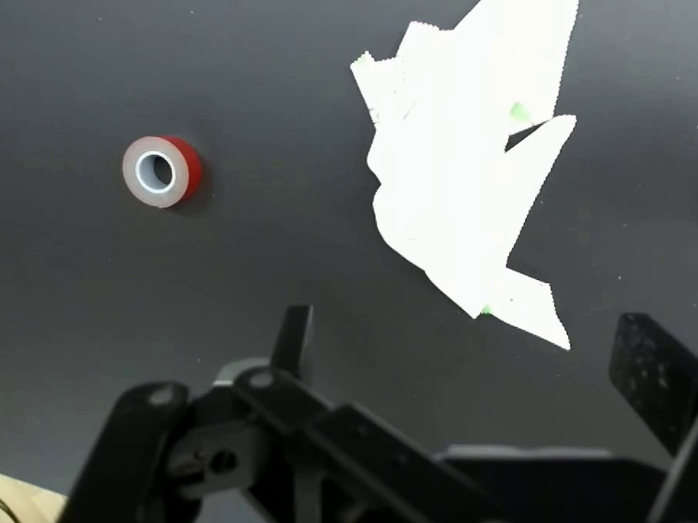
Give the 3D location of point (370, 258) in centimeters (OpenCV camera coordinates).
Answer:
(1.7, -0.3, 43.6)

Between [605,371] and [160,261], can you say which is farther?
[160,261]

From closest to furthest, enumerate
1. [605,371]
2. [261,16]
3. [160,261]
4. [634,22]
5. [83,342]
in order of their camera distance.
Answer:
[634,22]
[261,16]
[605,371]
[160,261]
[83,342]

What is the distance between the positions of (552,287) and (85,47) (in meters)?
0.392

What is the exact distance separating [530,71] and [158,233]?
0.306m

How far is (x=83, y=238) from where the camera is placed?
0.468 meters

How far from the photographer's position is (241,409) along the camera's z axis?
0.111 meters

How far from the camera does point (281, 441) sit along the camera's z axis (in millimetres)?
100

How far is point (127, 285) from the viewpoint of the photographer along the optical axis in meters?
0.476

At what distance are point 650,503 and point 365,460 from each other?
0.043 meters

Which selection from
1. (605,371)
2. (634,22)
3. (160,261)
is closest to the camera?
(634,22)

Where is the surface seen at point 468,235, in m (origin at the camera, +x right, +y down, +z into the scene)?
(0.088, -0.020, 0.416)

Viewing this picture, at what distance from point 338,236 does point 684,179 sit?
24.9cm

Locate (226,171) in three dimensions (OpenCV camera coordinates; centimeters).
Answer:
(-9.3, -6.9, 43.3)

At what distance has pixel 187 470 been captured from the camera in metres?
0.110

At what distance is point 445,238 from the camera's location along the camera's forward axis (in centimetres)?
41.8

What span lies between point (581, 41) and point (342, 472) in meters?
0.370

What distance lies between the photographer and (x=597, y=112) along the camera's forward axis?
1.251 feet

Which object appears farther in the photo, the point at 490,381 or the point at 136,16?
the point at 490,381

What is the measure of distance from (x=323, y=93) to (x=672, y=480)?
14.41 inches

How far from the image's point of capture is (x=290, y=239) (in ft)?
1.449

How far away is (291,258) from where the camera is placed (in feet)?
1.463

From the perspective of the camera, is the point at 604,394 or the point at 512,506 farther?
the point at 604,394
